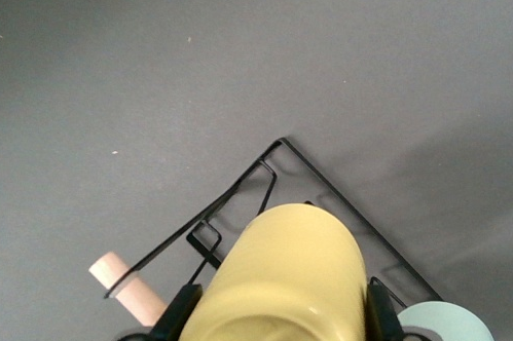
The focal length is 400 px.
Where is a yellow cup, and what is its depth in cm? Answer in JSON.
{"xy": [279, 320], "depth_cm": 11.9}
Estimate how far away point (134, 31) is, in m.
0.34
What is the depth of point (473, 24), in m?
0.30
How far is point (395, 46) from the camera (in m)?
0.31
